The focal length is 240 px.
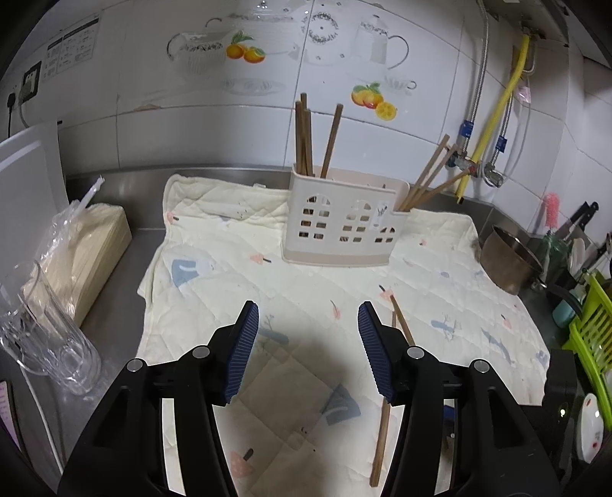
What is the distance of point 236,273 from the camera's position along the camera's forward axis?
0.327 metres

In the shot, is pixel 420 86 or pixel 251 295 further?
pixel 420 86

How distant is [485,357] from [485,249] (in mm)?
306

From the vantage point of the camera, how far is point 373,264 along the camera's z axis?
1.318 feet

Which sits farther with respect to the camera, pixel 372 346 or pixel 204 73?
pixel 204 73

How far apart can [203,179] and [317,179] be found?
19.3 cm

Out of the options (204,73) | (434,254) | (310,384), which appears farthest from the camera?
(434,254)

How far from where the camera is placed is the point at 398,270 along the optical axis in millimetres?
403

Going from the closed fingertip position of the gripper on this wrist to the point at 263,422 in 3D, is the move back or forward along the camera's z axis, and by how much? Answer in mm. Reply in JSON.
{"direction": "forward", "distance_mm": 41}

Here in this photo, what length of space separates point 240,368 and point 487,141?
65.0cm

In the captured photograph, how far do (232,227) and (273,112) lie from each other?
21.2 centimetres

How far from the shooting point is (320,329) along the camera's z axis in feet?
0.910

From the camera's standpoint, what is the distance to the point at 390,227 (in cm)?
36.1

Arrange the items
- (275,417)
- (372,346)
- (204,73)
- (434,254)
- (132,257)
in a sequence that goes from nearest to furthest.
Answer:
1. (372,346)
2. (275,417)
3. (204,73)
4. (132,257)
5. (434,254)

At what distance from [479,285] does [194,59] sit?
68.9 centimetres

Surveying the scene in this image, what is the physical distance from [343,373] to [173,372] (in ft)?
0.685

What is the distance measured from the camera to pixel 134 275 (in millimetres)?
290

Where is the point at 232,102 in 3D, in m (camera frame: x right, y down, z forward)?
(-0.126, -0.240, 0.325)

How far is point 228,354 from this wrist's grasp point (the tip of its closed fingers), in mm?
63

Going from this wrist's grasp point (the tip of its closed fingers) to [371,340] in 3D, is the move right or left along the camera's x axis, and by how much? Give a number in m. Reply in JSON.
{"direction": "right", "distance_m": 0.028}

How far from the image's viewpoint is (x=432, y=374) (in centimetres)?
6.1

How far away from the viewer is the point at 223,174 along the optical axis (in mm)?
370

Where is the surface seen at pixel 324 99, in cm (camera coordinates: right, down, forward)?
(2.7, -25.7, 35.2)

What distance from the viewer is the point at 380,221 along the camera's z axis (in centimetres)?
34.6

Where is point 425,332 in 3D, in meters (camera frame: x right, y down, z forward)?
(0.168, 0.122, 0.292)

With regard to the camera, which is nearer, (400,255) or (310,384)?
(310,384)

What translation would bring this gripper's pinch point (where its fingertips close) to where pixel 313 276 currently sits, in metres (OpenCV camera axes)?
(0.008, 0.010, 0.224)
